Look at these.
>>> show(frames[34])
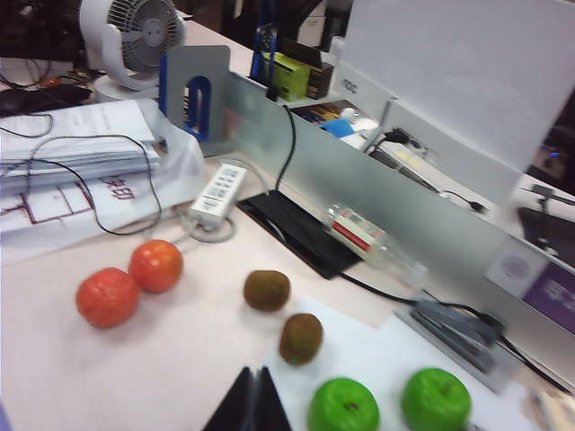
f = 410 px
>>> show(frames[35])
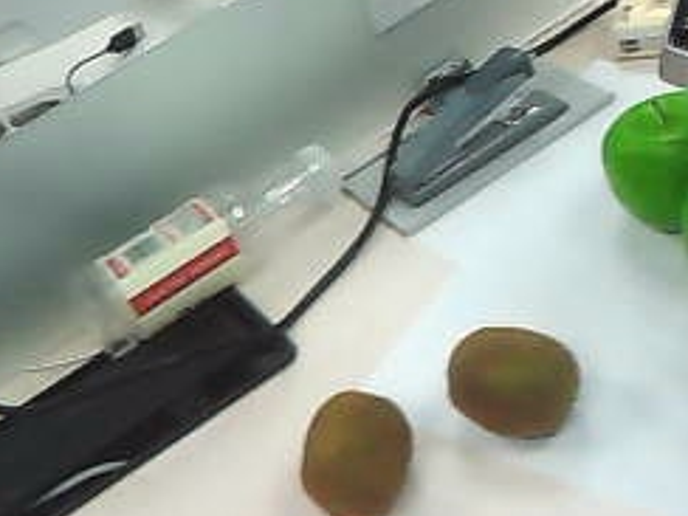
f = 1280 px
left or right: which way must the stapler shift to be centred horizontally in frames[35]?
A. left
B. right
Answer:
A. left
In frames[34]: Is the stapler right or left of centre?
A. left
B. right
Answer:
B. right
